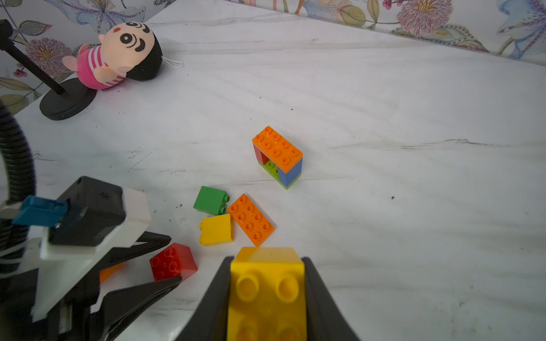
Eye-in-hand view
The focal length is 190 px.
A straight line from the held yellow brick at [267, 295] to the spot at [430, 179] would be 301 mm long.
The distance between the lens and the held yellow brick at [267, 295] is 72 mm.
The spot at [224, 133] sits 342 mm from the camera.
